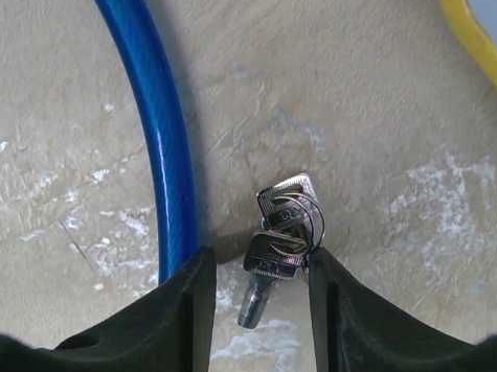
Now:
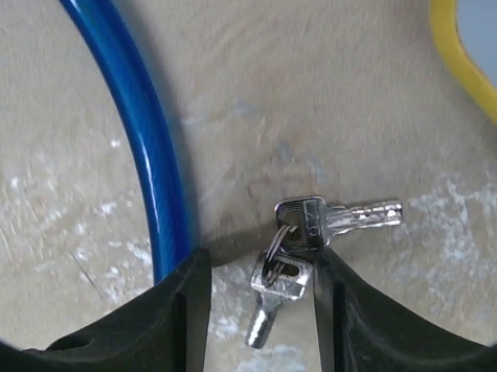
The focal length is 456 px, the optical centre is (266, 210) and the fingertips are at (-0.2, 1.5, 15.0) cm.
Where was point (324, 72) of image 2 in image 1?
[326, 37]
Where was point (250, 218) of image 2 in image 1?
[246, 187]
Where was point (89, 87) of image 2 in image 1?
[83, 46]
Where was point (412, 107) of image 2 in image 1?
[413, 75]
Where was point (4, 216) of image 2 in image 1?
out of view
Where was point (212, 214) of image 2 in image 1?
[208, 182]
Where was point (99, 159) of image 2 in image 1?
[93, 123]
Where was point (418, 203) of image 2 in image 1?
[416, 174]
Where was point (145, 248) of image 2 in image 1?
[139, 218]
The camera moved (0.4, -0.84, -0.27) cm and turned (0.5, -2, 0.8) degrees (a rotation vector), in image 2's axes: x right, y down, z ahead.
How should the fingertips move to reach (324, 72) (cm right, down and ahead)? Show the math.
In image 1: (326, 37)
Lens distortion: small
Corrected for the turn = (326, 37) rotated by (-0.5, 2, -0.8) degrees = (340, 40)
Shift in y = 40 - 72 = -32 px
Pixels from centre = 40 - 210 = -170 px
Depth = (focal length × move down - pixels from centre × move ahead) / shift = (456 × (-0.84) - (-170) × (-0.27)) / (-32) = (-383.04 - 45.9) / (-32) = -428.94 / (-32) = 13.4 cm
Right of the camera = (x - centre x) × depth / focal length = (324 - 266) × 13.4 / 456 = 1.7 cm
Down from the camera = (y - centre y) × depth / focal length = (72 - 210) × 13.4 / 456 = -4.1 cm
From the fingertips = (right, down, depth) - fingertips = (1.7, -4.1, 13.4) - (-0.2, 1.5, 15.0) = (1.9, -5.6, -1.6) cm
Would closing now pinch that exact spot? no
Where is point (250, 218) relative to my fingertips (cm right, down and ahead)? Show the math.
In image 1: (246, 187)
Lens distortion: small
Corrected for the turn = (246, 187) rotated by (-0.5, 2, -0.8) degrees = (262, 191)
Shift in y = 191 - 218 = -27 px
Pixels from centre = 191 - 210 = -19 px
Depth = (focal length × move down - pixels from centre × move ahead) / shift = (456 × (-0.84) - (-19) × (-0.27)) / (-27) = (-383.04 - 5.13) / (-27) = -388.17 / (-27) = 14.4 cm
Right of the camera = (x - centre x) × depth / focal length = (250 - 266) × 14.4 / 456 = -0.5 cm
Down from the camera = (y - centre y) × depth / focal length = (218 - 210) × 14.4 / 456 = 0.3 cm
From the fingertips = (right, down, depth) - fingertips = (-0.5, 0.3, 14.4) - (-0.2, 1.5, 15.0) = (-0.3, -1.2, -0.6) cm
Would closing now pinch that exact spot? maybe
